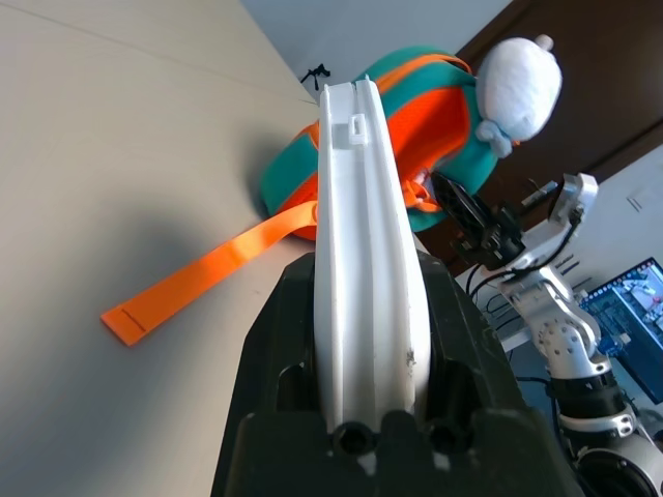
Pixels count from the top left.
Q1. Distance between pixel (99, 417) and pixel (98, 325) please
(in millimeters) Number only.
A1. 53

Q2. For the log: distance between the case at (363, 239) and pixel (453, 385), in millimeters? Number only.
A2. 36

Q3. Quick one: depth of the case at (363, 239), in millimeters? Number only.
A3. 94

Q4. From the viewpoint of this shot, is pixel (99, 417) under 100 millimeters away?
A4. No.

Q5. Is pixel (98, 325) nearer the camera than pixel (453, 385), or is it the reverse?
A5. pixel (453, 385)

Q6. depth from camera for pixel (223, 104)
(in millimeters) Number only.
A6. 523

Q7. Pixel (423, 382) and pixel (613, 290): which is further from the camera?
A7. pixel (613, 290)

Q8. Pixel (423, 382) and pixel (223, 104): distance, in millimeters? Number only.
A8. 520

